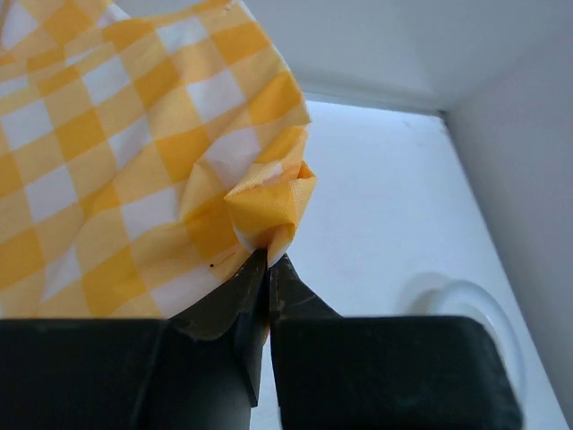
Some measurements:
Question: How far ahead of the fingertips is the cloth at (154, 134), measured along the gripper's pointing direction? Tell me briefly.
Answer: 9 centimeters forward.

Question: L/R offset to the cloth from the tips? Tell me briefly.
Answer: It comes to 7 centimeters left.

